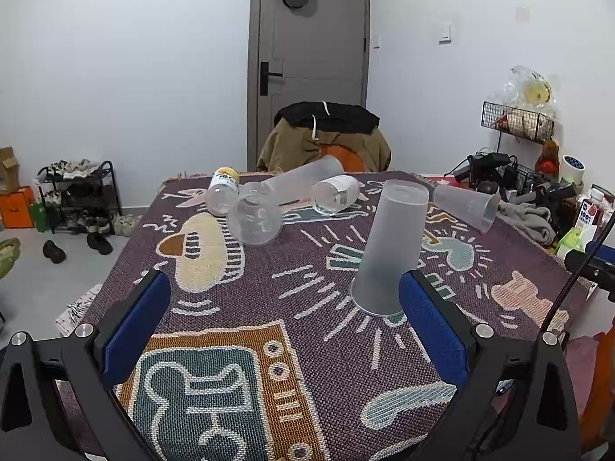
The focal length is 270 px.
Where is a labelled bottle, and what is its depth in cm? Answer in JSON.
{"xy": [331, 194], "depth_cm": 52.1}
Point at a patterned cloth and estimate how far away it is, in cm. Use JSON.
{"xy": [262, 361], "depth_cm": 23.4}
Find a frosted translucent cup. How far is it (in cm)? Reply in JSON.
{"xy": [393, 247], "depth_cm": 26.9}
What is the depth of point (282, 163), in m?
1.253
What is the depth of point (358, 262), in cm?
39.6
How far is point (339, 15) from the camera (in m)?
1.663
